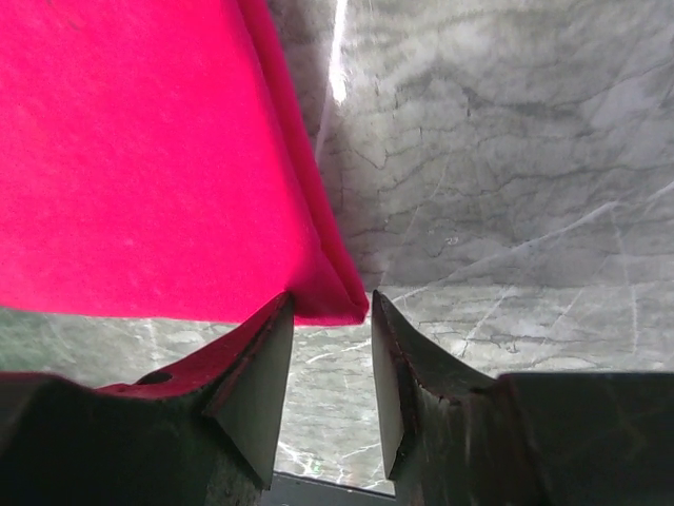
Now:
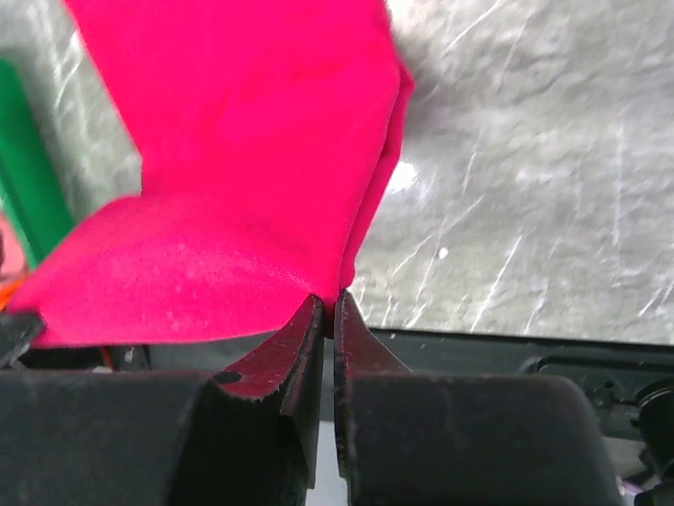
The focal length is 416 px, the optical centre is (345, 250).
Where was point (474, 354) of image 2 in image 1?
out of view
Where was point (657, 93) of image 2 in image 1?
out of view
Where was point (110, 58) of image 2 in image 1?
out of view
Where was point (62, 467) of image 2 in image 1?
on the gripper
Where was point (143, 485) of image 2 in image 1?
on the gripper
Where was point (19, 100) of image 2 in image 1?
out of view
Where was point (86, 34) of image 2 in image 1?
out of view
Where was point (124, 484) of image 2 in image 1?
on the gripper
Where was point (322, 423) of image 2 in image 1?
on the gripper
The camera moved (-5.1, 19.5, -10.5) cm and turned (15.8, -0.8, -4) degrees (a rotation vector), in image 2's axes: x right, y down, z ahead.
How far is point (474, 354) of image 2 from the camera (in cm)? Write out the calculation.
In image 1: out of view, so can't triangulate
Depth: about 34.9 cm
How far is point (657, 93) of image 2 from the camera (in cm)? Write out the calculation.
In image 1: out of view, so can't triangulate
Depth: about 23.7 cm
